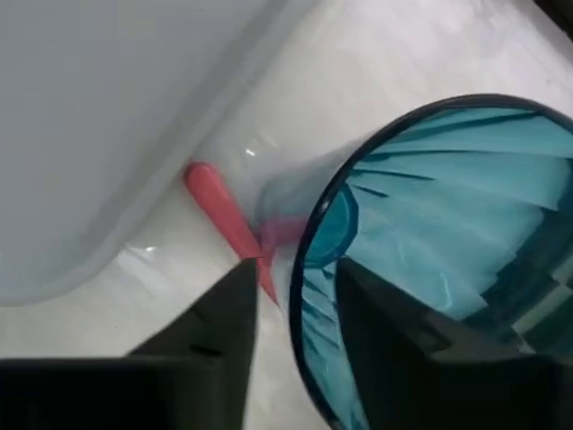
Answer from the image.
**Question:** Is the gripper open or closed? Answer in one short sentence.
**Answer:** The gripper is open.

**Question:** What's the distance from my viewpoint to pixel (305, 139)? Answer in centimeters.
**Answer:** about 23.9 cm

**Question:** From this vantage point, how far off is the spot seen at (229, 221)? Answer in centimeters.
**Answer:** about 23.2 cm

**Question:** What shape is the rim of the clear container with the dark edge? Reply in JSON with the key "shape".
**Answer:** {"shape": "round"}

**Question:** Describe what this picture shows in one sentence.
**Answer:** Dark gripper fingers reach over a pale surface toward a clear, dark-rimmed container with blue material inside, next to a slim pinkish-red object and a whitish tray-like item.

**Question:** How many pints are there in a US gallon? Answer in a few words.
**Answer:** Eight pints

**Question:** Looking at this photo, is pixel (79, 174) or pixel (276, 370) farther from where the picture was taken?
**Answer:** pixel (276, 370)

**Question:** Estimate the true distance between pixel (276, 370) and the spot seen at (229, 221). Answer in centimeters.
**Answer:** about 11.2 cm

